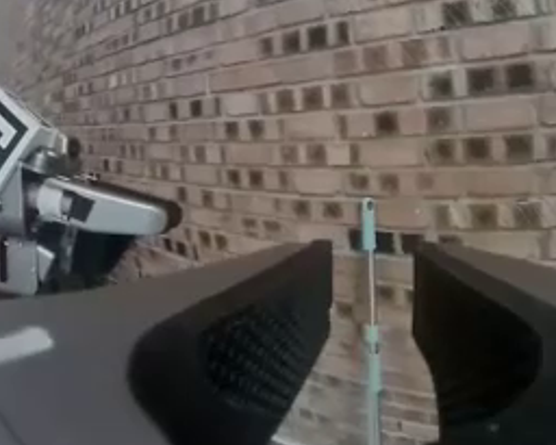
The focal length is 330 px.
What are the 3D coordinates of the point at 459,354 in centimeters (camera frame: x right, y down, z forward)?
(4.8, 4.1, 8.9)

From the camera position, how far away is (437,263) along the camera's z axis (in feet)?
0.312

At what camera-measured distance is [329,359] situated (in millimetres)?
886

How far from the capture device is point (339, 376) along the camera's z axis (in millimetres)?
889

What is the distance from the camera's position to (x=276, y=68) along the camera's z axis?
66.6 centimetres

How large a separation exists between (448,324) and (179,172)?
0.976 meters

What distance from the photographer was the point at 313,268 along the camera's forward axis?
4.44 inches

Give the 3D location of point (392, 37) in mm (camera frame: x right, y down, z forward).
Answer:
(195, -319, 492)

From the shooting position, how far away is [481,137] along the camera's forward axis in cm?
47.1

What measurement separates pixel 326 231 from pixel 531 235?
1.340 ft

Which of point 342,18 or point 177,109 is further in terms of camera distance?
point 177,109

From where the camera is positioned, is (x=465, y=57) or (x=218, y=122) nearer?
(x=465, y=57)

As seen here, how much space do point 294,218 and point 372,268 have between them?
0.674 feet

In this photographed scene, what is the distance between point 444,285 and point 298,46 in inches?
25.30

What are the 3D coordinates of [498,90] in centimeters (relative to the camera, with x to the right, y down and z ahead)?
(35.3, -19.2, 42.1)

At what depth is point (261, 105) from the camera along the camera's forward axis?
0.725 m

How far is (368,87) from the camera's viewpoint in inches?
21.93

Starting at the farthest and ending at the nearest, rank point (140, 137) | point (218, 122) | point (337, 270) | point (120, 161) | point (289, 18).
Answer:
point (120, 161) > point (140, 137) > point (218, 122) > point (337, 270) > point (289, 18)

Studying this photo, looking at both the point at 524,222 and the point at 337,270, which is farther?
the point at 337,270

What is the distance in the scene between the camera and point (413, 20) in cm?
45.6

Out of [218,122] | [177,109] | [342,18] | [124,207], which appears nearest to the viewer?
[124,207]

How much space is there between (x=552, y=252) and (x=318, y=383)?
0.696 metres

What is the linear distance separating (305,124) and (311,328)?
60.6 centimetres
